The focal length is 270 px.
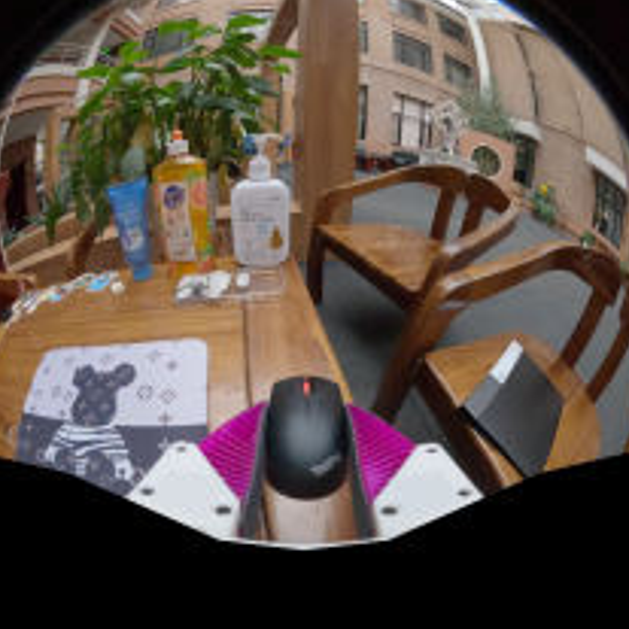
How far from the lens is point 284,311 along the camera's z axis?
1.031ft

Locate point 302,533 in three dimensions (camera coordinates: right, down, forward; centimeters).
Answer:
(-0.6, 14.0, 12.5)

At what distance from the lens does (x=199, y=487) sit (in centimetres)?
7.1

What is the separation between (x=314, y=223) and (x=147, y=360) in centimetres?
95.3

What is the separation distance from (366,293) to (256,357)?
1266 mm

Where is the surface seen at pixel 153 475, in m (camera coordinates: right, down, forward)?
(-0.059, 0.061, 0.071)

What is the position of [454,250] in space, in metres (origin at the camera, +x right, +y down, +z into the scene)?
(0.343, -0.154, 0.573)

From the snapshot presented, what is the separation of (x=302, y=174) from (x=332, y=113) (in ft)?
1.322

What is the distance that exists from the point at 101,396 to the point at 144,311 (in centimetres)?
14.3

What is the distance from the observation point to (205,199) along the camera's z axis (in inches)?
12.79

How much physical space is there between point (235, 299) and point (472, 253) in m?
0.612

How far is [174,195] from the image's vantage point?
0.983 feet

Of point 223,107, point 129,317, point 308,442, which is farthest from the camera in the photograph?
point 223,107

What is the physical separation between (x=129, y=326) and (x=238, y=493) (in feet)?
0.948

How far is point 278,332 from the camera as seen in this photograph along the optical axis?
0.928 feet

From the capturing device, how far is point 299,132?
1.259 metres

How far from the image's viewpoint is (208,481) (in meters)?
0.076

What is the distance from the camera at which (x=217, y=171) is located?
29.07 inches

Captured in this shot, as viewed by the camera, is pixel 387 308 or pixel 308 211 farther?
pixel 308 211

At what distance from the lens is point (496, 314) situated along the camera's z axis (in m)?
1.355

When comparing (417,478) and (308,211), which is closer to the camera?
(417,478)

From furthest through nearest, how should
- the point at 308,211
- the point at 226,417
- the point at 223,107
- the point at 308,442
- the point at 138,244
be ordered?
1. the point at 308,211
2. the point at 223,107
3. the point at 138,244
4. the point at 226,417
5. the point at 308,442

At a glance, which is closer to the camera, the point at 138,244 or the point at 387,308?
the point at 138,244
